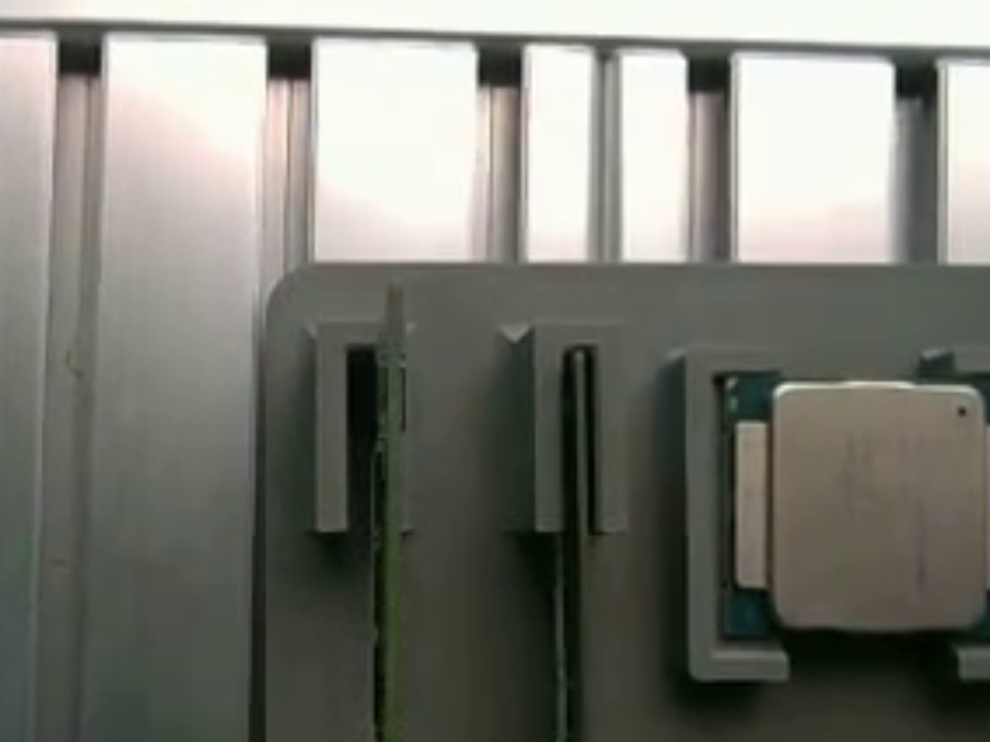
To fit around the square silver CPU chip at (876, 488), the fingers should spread 1.5 in.
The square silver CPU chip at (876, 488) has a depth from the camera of 9.3 in.
